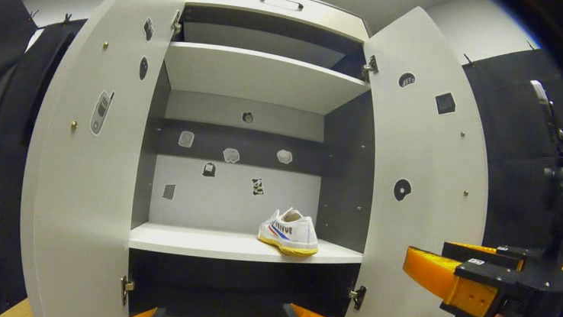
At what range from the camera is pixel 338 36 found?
0.59 m

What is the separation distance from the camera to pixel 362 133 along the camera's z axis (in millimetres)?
590

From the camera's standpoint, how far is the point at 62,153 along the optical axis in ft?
0.43

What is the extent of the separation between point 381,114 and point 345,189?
9.63 inches

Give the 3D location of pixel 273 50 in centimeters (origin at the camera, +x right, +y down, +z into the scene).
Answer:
(-0.4, -38.6, 70.0)

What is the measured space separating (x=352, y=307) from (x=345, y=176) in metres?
0.37

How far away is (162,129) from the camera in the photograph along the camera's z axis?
63.8cm

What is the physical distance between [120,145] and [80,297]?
21.9 centimetres

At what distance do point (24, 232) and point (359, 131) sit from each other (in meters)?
0.65

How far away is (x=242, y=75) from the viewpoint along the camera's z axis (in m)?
0.59

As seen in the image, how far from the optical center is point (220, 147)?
2.260 feet

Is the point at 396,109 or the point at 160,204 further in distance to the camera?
the point at 160,204

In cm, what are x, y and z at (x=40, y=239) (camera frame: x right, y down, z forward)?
(-16.1, 5.5, 9.5)

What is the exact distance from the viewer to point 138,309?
0.34 meters

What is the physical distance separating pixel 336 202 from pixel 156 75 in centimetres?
56.0

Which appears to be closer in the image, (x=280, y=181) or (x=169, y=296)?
(x=169, y=296)

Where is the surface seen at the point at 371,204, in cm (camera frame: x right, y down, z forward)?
(19.6, 10.0, 48.7)

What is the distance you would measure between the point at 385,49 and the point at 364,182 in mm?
361

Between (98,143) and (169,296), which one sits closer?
(98,143)

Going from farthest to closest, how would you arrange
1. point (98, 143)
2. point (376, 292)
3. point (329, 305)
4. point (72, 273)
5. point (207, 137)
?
1. point (207, 137)
2. point (329, 305)
3. point (376, 292)
4. point (98, 143)
5. point (72, 273)

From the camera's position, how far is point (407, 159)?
1.335ft

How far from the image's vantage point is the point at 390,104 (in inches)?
18.72

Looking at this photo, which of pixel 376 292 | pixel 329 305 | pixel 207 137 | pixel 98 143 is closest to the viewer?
pixel 98 143
